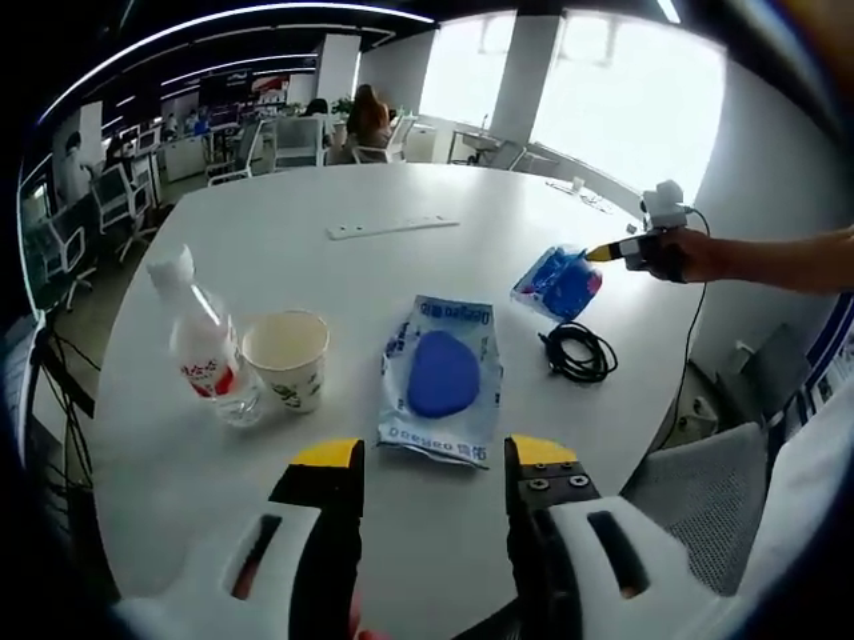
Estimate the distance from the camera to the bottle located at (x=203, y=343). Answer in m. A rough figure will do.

0.14 m.

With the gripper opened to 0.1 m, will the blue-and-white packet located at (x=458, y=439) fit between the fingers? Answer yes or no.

No.

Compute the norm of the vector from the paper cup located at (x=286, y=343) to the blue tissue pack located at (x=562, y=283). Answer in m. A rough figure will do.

0.34 m.

